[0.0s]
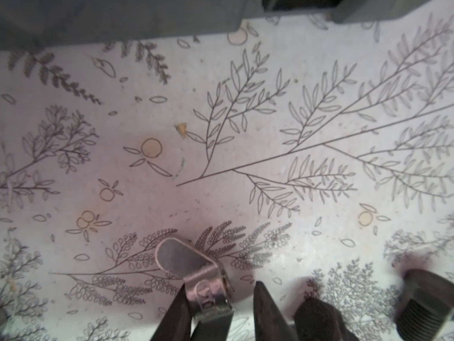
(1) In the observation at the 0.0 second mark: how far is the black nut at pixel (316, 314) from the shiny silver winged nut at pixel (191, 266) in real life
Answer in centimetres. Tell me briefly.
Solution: My estimate is 6.4 centimeters.
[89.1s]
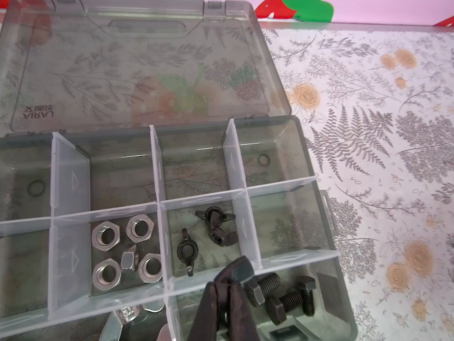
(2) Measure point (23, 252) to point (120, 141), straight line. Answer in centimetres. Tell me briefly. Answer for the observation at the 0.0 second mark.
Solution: approx 6.5 centimeters
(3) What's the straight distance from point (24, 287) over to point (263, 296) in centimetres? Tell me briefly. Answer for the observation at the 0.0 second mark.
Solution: The distance is about 10.9 centimeters.
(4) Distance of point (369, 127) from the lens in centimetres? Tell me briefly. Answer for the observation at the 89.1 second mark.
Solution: Roughly 29.0 centimeters.
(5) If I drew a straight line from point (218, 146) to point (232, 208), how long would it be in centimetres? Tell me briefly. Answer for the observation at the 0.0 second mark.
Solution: Close to 2.8 centimeters.
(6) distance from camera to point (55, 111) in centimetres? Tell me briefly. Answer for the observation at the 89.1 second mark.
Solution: Depth: 20.0 centimeters.
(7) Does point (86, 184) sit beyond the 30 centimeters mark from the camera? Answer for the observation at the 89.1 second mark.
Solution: No
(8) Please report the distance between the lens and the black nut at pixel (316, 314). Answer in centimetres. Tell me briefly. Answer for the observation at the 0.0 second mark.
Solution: I'd estimate 9.3 centimeters.
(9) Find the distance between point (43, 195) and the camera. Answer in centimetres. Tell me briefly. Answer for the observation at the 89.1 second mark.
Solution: About 19.0 centimeters from the camera.
